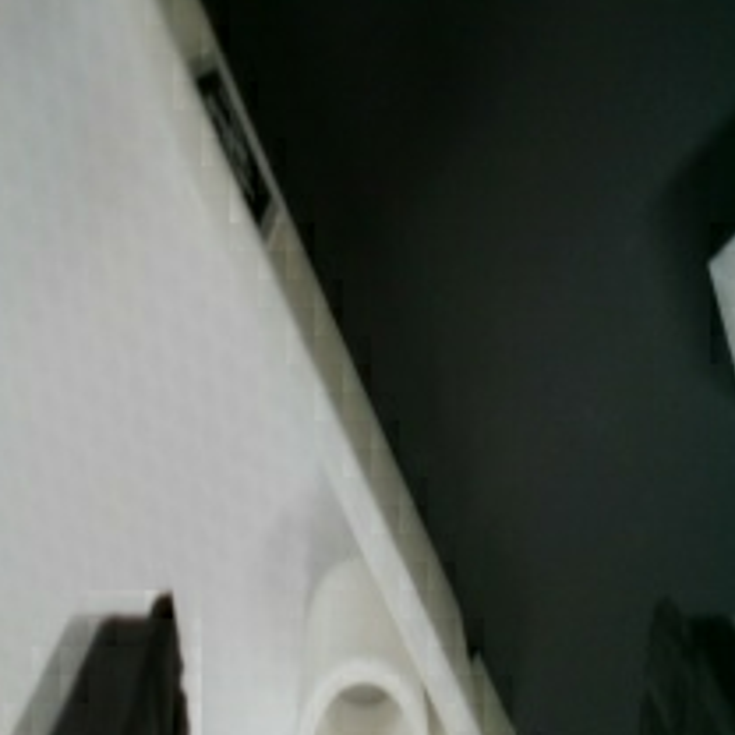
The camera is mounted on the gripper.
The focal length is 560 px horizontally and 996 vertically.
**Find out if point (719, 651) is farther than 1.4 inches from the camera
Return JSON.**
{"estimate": true}

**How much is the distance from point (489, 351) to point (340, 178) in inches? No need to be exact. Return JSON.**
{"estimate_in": 2}

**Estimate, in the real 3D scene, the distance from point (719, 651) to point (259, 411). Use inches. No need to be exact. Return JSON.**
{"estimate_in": 4}

